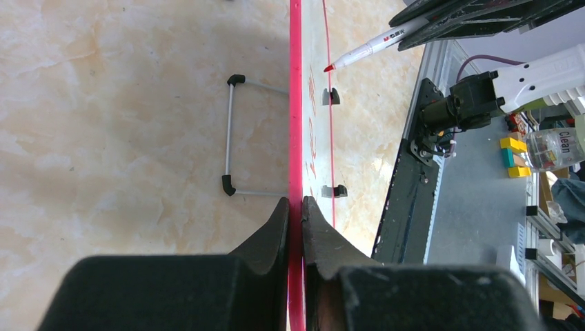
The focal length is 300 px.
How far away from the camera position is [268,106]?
416 mm

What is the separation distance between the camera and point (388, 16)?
2.069 ft

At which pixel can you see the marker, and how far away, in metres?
(376, 47), 0.206 metres

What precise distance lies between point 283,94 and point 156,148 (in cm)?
19.4

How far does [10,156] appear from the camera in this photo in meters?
0.26

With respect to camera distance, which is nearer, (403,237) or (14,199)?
(14,199)

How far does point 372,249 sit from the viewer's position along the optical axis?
47.6 centimetres

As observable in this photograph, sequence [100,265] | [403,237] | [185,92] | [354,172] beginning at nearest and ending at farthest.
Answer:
[100,265] → [185,92] → [354,172] → [403,237]

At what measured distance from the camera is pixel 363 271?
3.4 centimetres

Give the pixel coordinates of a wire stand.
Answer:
(230,138)

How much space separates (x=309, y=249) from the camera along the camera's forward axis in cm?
8.6

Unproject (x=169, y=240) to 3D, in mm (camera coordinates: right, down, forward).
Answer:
(-135, 79, 313)

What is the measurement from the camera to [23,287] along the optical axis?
246 mm

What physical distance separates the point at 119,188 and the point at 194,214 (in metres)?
0.08

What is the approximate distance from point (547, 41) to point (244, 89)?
2.509 feet

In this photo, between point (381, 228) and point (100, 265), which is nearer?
point (100, 265)

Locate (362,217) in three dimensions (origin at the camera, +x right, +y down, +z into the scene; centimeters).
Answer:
(10.4, 8.3, 47.7)

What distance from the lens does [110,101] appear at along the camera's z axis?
307 mm

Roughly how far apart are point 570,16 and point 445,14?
2.393 ft
